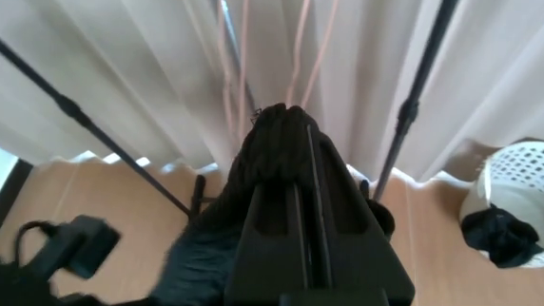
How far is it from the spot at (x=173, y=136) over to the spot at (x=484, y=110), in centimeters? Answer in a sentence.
Between the spot at (x=173, y=136) and the spot at (x=484, y=110), the distance is 107.6 centimeters.
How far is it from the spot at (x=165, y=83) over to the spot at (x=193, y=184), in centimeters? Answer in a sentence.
Between the spot at (x=165, y=83) and the spot at (x=193, y=184), the distance is 68.4 centimeters.
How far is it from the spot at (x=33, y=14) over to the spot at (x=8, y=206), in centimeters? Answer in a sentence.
Between the spot at (x=33, y=14) and the spot at (x=8, y=206), the distance is 128.5 centimeters.
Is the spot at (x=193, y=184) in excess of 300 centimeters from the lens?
no
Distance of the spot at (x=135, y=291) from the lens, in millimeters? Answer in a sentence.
The spot at (x=135, y=291) has a depth from the camera of 1318 millimeters.
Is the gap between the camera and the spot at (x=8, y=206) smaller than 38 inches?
no
